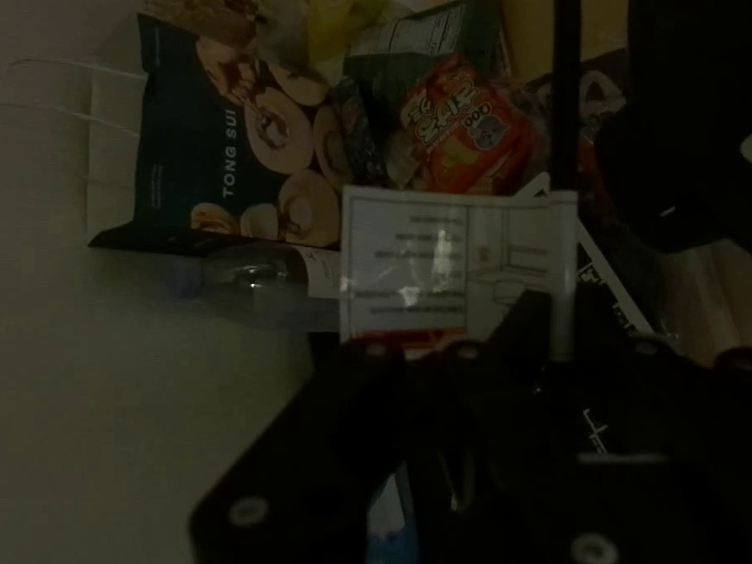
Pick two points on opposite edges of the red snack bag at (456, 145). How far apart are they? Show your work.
Real span ~ 11.5 cm
Endpoints: (423, 180), (503, 99)
Span in the image = sqrt((503 - 423)**2 + (180 - 99)**2) = 114 px
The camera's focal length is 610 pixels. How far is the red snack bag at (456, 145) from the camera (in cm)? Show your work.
Distance from the camera = focal length * real span / span in the image = 610 * 11.5 / 114 = 61.5 cm
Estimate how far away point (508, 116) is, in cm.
56.7
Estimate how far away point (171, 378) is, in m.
0.626
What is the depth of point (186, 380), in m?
0.637
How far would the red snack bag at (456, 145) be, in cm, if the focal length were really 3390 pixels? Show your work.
Distance from the camera = focal length * real span / span in the image = 3390 * 11.5 / 114 = 342.0 cm
